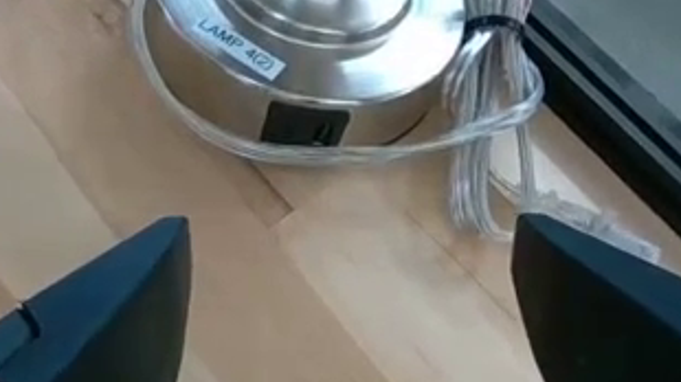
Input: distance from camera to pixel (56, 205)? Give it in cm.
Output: Around 23.1 cm.
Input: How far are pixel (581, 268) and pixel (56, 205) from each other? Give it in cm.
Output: Around 18.7 cm.
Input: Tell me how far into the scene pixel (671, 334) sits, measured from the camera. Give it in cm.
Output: Around 7.3 cm.
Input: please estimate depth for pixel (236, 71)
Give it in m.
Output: Around 0.234 m.
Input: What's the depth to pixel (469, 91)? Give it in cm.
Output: Around 26.2 cm.
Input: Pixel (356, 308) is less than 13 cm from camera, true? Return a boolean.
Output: False
